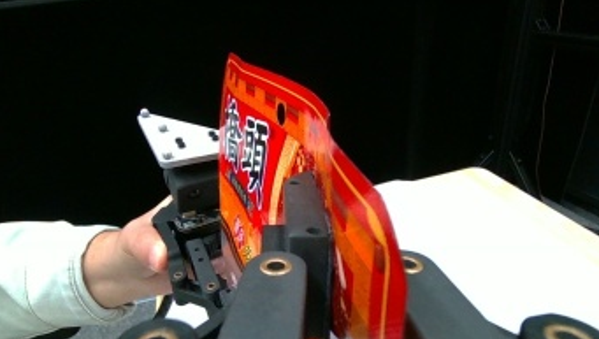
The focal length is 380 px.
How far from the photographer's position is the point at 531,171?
4.984 ft

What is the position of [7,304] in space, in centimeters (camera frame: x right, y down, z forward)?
(-26.5, 12.3, 33.1)

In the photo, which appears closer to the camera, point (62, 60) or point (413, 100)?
point (62, 60)

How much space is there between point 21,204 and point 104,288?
105.5 centimetres

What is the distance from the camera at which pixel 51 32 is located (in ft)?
3.232

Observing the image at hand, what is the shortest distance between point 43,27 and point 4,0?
0.097 m

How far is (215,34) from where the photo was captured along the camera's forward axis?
3.695ft

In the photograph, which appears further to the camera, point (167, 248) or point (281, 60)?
point (281, 60)

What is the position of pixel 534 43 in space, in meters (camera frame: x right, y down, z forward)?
(0.797, -0.429, 1.328)

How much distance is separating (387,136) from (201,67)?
0.733m

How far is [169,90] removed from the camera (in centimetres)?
114.3

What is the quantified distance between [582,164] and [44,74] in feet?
6.161

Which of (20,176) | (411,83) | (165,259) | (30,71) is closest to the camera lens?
(165,259)

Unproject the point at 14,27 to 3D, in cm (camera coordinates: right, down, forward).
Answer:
(-73.5, -36.8, 95.5)

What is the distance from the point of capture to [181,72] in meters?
1.135

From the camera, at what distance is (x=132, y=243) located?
272 mm

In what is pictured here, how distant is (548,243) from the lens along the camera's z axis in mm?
502

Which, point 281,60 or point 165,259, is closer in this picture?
point 165,259

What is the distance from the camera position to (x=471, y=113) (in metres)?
1.541

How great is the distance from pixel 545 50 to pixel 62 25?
4.953 ft

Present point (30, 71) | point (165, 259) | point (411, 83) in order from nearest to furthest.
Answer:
1. point (165, 259)
2. point (30, 71)
3. point (411, 83)

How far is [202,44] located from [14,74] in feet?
1.668

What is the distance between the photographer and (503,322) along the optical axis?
0.401 m
